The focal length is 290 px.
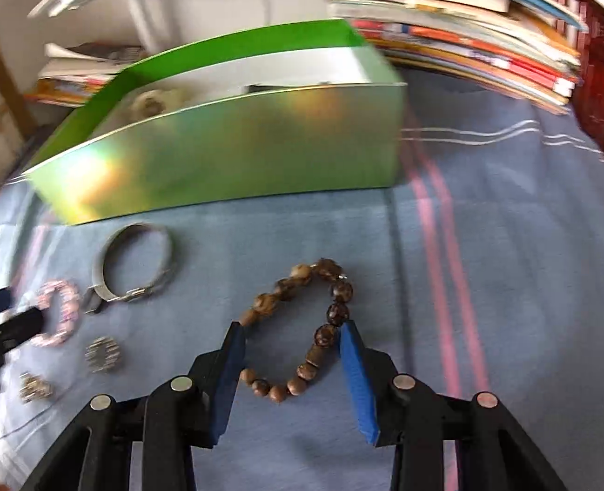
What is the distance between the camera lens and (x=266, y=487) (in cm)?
8.9

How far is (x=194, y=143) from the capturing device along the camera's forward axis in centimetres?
14.7

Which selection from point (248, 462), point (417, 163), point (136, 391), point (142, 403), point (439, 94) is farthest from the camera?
point (439, 94)

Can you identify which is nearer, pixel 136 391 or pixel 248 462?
pixel 248 462

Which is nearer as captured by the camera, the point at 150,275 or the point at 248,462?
the point at 248,462

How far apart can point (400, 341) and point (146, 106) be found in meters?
0.322

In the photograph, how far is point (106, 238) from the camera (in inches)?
7.36

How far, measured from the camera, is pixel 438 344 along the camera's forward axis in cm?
12.0

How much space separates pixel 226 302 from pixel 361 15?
0.999ft

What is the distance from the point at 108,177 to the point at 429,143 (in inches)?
9.41

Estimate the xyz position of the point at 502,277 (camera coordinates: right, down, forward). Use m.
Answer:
(0.115, 0.017, 0.134)

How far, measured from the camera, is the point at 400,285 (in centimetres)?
14.0

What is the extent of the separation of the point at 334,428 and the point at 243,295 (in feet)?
0.268

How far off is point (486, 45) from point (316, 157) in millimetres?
268

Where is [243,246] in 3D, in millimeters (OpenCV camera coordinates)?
(-34, 0, 167)

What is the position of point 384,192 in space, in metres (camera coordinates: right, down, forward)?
(0.053, -0.034, 0.177)

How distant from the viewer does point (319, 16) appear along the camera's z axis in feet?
1.342

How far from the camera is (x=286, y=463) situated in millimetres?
96

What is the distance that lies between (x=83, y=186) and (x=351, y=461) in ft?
0.784

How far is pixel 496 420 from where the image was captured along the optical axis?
52 millimetres

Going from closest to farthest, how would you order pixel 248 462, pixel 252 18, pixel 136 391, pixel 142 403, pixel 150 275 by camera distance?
1. pixel 142 403
2. pixel 248 462
3. pixel 136 391
4. pixel 150 275
5. pixel 252 18

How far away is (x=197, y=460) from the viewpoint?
0.098 m
